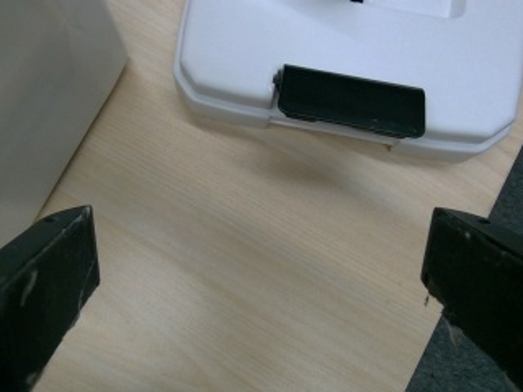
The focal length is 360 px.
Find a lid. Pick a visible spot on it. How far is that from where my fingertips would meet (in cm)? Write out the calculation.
Where the fingertips would meet: pixel (256, 216), depth ~ 11.2 cm
Lid: pixel (339, 49), depth ~ 17.7 cm
Forward = object depth - fingertip depth = 17.7 - 11.2 = 6.5 cm
Right of the fingertips ~ 4.7 cm
Down from the fingertips ~ -8.0 cm
Total distance = sqrt(forward**2 + right**2 + down**2) = sqrt(6.5**2 + 4.7**2 + (-8.0)**2) = 11.3 cm
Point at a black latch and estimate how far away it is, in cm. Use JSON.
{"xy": [350, 100], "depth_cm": 15.9}
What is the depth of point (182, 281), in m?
0.191
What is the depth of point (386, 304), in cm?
18.6
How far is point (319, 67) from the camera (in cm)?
17.6
